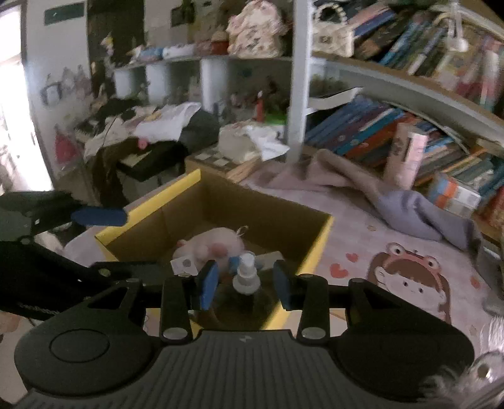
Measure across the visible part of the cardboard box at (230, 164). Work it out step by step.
True size ≈ 18.3 cm
Edges: (187, 156), (255, 170)
Size in pixels = √((255 - 187)² + (170 - 156)²) = 69 px
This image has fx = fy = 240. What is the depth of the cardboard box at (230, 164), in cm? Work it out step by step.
Depth = focal length · true size / size in pixels = 240 · 18.3 / 69 = 63.7 cm
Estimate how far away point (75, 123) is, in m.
1.856
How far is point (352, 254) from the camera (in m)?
0.398
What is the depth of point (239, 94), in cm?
85.5
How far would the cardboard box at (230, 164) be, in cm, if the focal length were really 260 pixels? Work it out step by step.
Depth = focal length · true size / size in pixels = 260 · 18.3 / 69 = 69.0 cm
